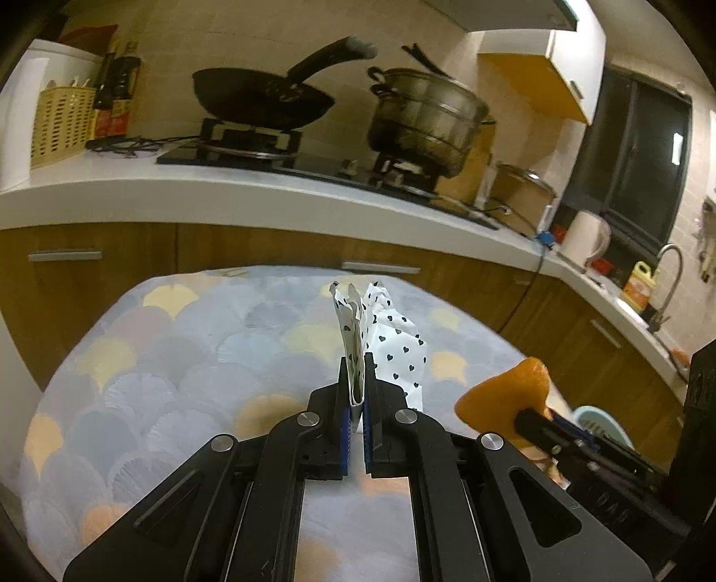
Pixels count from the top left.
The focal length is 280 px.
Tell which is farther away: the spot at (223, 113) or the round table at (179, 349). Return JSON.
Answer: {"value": "spot at (223, 113)"}
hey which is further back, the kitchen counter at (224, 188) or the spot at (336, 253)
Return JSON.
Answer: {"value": "spot at (336, 253)"}
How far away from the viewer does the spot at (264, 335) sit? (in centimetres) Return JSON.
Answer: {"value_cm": 23.8}
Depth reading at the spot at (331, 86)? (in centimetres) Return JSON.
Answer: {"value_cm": 68.3}
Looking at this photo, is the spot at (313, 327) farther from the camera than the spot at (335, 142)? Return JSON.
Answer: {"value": false}
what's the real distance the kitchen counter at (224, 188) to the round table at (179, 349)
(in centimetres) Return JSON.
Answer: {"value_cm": 17.6}
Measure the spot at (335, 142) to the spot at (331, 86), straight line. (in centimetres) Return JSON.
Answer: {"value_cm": 19.9}
